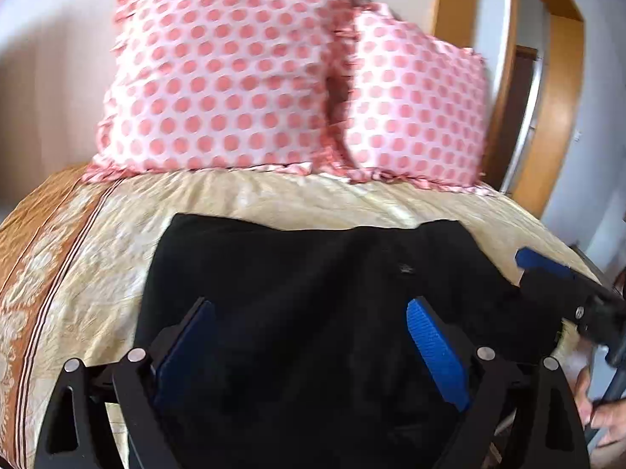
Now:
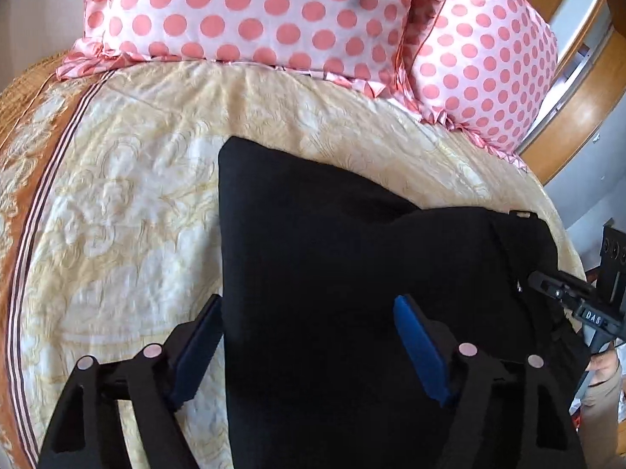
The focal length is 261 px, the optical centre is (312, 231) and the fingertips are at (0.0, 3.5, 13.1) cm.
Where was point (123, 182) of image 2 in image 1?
[124, 239]
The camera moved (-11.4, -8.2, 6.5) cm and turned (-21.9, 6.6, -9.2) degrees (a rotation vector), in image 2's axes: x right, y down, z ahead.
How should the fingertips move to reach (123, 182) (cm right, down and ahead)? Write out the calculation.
Same point in image 1: (124, 239)
Lens distortion: noticeable, but triangulation still works here
Corrected for the turn = (124, 239) rotated by (21.9, -6.6, 9.2) degrees = (63, 90)
Shift in y = 90 - 182 = -92 px
Pixels from centre = 90 - 231 = -141 px
Depth = (focal length * move down - pixels from centre * move ahead) / shift = (261 * (-8.2) - (-141) * 6.5) / (-92) = (-2140.2 - (-916.5)) / (-92) = -1223.7 / (-92) = 13.3 cm
Right of the camera: about -12.1 cm
Down from the camera: about -3.1 cm
From the fingertips = (right, down, depth) - fingertips = (-12.1, -3.1, 13.3) - (0.0, 3.5, 13.1) = (-12.1, -6.6, 0.2) cm
If I closed now, would that point be between the fingertips? no
